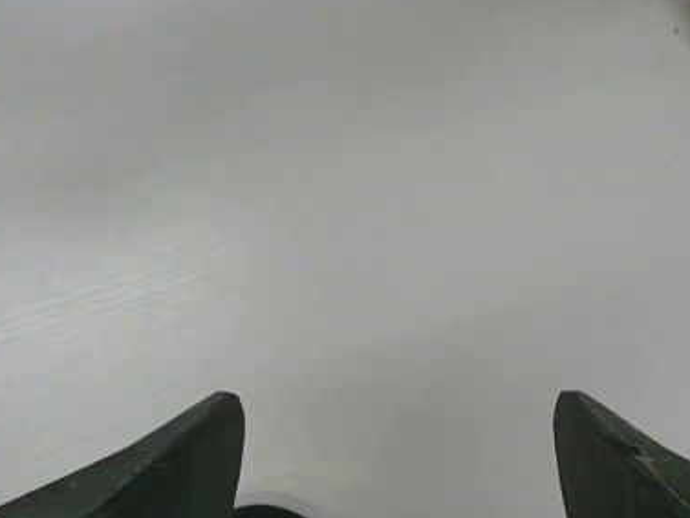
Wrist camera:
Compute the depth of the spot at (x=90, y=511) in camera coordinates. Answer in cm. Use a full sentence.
The spot at (x=90, y=511) sits 8.8 centimetres from the camera.

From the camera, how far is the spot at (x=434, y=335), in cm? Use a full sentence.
The spot at (x=434, y=335) lies at roughly 35.0 centimetres from the camera.

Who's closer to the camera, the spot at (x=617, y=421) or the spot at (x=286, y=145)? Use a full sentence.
Of the spot at (x=617, y=421) and the spot at (x=286, y=145), the lower depth value goes to the spot at (x=617, y=421).

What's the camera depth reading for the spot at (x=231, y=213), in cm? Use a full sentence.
From where the picture was taken, the spot at (x=231, y=213) is about 38.3 centimetres away.

